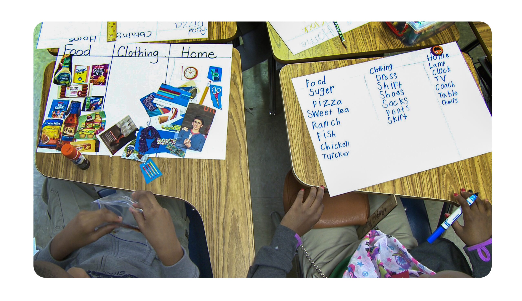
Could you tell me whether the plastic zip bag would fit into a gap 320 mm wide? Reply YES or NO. YES
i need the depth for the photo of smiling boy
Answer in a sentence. The depth is 707 mm.
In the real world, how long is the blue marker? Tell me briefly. About 140 mm.
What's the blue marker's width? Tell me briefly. Somewhere near 14 mm.
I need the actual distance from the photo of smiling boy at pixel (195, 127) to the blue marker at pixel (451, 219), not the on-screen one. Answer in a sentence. I'd say 548 mm.
